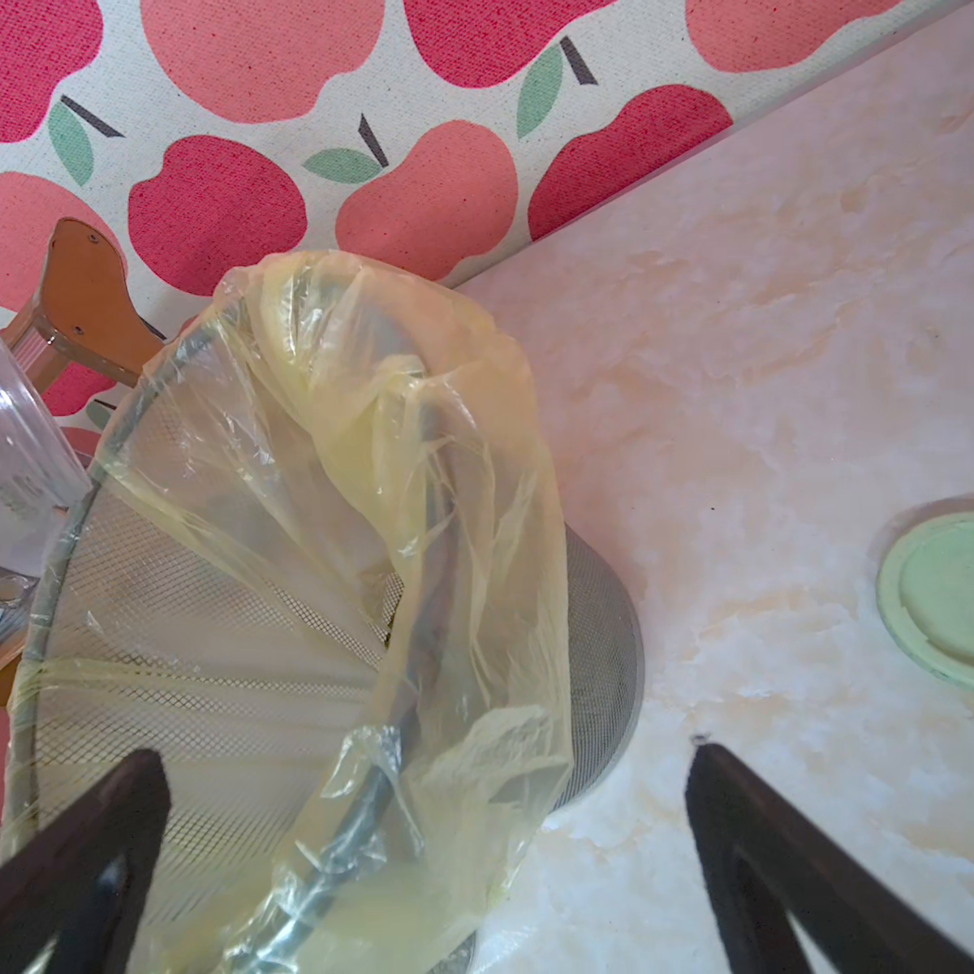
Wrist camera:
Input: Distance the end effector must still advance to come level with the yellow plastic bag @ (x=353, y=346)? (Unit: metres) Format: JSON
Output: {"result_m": 0.117}
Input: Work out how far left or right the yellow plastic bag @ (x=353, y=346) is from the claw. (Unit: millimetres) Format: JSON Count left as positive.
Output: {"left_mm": 24}
